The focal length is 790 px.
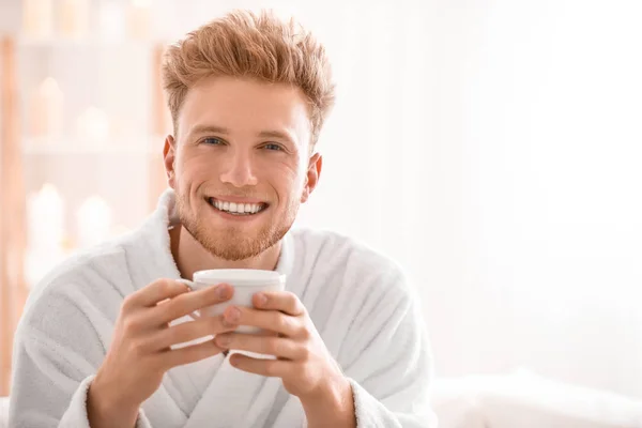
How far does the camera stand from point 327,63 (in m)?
1.68

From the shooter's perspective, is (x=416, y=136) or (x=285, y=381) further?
(x=416, y=136)

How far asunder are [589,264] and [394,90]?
4.28 feet

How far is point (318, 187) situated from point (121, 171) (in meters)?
1.02

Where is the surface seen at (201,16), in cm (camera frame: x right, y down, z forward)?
(-59, -97, 389)

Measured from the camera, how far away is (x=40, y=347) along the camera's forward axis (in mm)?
1465

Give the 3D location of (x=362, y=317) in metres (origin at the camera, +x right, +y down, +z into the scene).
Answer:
(0.09, 0.22, 1.71)

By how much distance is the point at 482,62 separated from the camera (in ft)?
11.9

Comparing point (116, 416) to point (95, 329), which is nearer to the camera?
point (116, 416)

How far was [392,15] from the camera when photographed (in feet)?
12.7

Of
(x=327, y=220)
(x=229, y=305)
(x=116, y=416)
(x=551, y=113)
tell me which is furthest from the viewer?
(x=327, y=220)

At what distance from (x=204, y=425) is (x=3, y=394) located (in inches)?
94.1

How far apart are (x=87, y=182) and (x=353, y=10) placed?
5.25 feet

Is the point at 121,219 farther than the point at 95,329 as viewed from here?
Yes

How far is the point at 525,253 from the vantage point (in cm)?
337

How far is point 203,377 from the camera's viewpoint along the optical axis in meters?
1.57

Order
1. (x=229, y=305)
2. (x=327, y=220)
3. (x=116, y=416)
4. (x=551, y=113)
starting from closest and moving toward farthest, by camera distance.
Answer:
(x=229, y=305), (x=116, y=416), (x=551, y=113), (x=327, y=220)

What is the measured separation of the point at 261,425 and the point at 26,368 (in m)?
0.46

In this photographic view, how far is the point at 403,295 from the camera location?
67.8 inches

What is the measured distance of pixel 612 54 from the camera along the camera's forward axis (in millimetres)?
3014

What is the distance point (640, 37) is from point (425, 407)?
1.88 m

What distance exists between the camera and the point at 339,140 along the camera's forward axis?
12.7 feet

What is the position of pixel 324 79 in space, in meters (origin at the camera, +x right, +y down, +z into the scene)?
(0.01, -0.28, 1.66)
